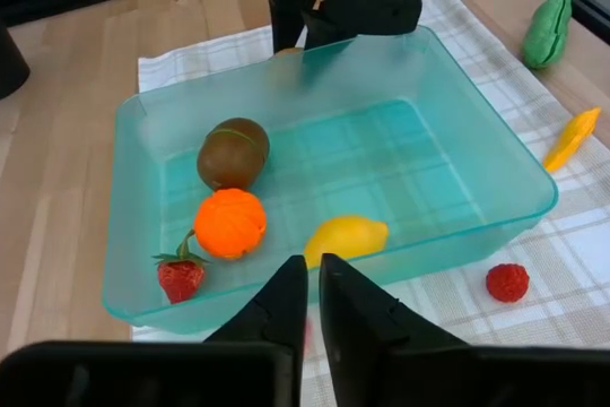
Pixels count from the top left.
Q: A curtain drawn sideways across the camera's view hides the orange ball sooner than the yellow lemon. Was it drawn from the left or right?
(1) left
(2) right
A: (1)
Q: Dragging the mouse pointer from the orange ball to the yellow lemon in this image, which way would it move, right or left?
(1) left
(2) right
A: (2)
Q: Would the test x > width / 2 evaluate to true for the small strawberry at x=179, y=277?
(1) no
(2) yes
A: (1)
